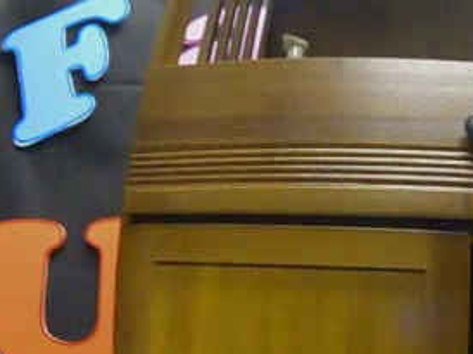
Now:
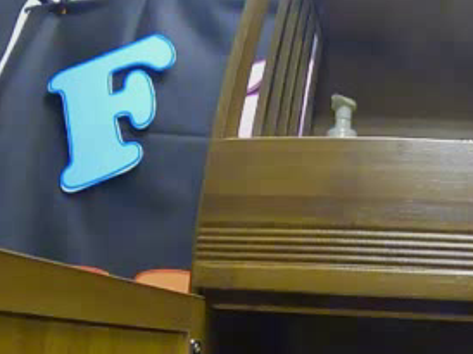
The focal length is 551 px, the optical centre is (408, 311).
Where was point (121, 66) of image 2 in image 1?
[75, 21]
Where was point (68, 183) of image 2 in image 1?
[20, 138]
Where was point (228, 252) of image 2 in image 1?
[161, 176]
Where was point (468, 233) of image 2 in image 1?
[410, 148]
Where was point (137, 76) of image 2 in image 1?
[90, 30]
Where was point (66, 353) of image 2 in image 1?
moved
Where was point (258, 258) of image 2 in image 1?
[190, 180]
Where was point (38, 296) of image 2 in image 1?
moved
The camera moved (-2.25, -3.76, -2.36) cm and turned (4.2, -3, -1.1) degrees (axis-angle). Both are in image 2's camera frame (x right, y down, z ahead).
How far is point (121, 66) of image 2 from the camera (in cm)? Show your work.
Same point in image 1: (75, 21)
Lens distortion: too large to triangulate
Estimated depth ≈ 82.8 cm
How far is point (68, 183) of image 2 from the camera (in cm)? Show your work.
Same point in image 1: (20, 138)
Lens distortion: too large to triangulate
Estimated depth ≈ 78.9 cm
